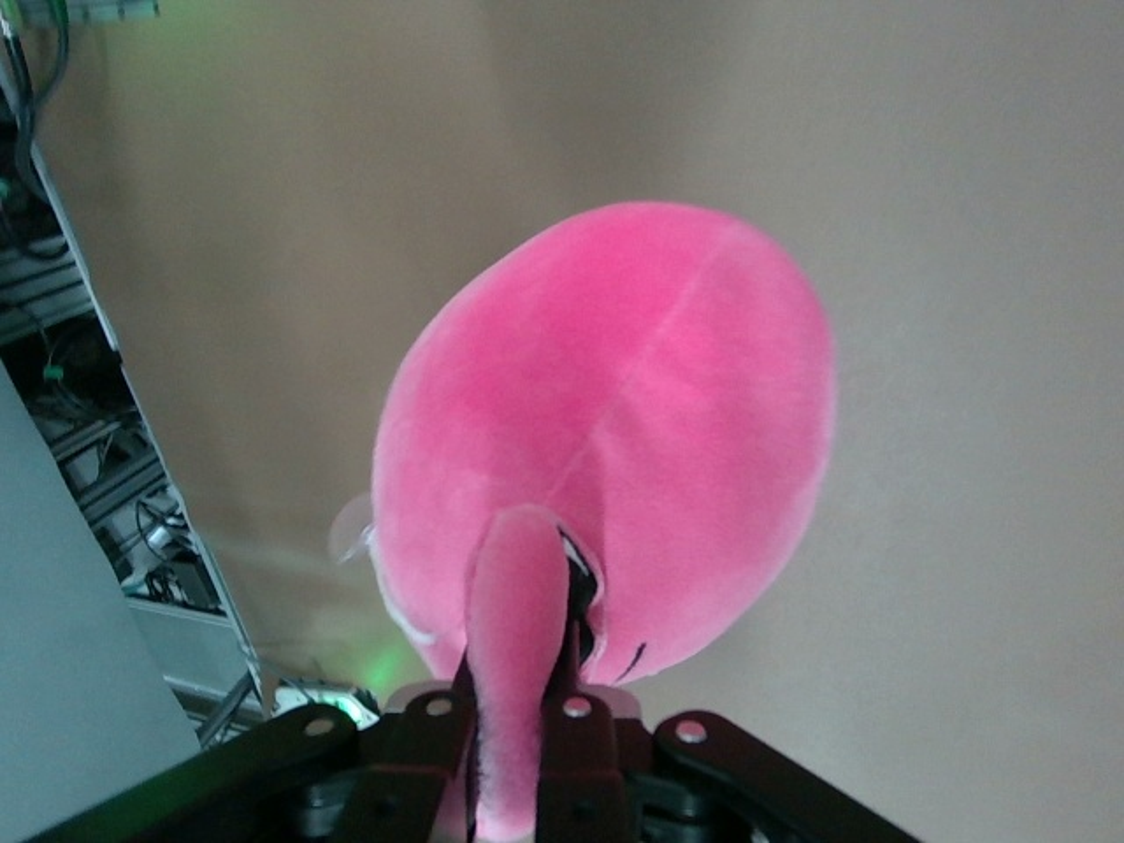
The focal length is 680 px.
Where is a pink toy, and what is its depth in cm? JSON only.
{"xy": [622, 394], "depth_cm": 17.4}
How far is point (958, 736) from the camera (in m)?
0.681
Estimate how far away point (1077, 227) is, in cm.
43.4
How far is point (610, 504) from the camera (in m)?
0.164
